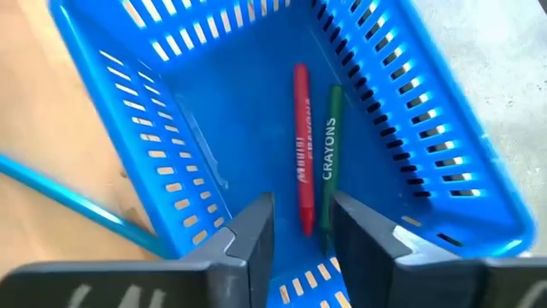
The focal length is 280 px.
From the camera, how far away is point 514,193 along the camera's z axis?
94mm

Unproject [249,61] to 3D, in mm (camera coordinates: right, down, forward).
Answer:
(-15, -49, 146)

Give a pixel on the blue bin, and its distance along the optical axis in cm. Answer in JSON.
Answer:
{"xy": [428, 120], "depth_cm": 11.0}

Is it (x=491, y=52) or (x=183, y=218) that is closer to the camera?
(x=183, y=218)

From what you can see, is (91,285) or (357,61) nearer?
(91,285)

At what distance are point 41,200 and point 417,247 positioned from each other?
16.4 centimetres

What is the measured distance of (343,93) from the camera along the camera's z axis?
0.143 metres

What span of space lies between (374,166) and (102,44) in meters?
0.131

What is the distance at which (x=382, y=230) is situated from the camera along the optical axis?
0.072 m

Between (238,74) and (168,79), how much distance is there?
0.036m

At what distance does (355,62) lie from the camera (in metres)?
0.133

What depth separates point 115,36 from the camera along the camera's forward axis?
109mm

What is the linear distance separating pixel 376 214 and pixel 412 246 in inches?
0.74

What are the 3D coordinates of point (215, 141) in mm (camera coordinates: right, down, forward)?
(-32, -7, 142)

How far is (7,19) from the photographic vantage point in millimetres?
140

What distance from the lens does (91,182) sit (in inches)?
5.39

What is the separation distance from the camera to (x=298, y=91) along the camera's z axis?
0.459ft
